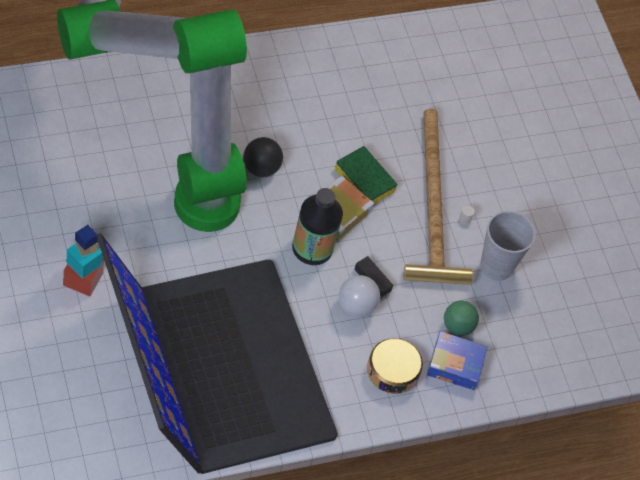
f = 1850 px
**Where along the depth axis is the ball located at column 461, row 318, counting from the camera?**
Around 9.6 ft.

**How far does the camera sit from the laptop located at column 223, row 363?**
Around 9.5 ft.

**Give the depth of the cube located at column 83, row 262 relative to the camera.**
Around 9.4 ft.

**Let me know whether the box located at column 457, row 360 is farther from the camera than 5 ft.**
Yes.

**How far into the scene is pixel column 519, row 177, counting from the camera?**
Around 10.4 ft.

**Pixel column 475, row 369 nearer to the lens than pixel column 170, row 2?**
Yes.

